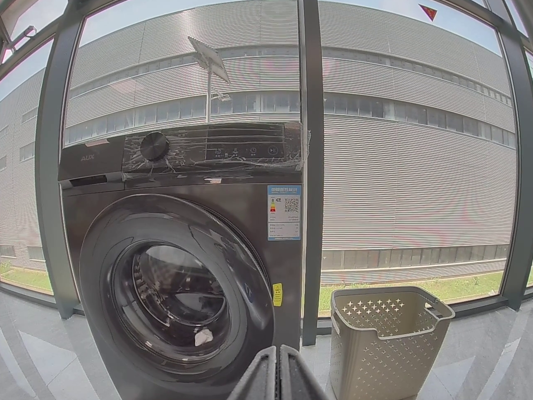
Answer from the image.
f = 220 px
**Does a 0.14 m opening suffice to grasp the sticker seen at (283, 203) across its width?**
yes

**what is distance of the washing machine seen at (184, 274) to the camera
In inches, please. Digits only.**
18.7

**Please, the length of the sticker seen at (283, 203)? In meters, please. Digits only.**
0.108

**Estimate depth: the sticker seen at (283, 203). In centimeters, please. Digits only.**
41.9

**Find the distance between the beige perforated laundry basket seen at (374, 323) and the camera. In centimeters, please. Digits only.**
76.7

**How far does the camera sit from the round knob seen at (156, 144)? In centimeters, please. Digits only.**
36.9

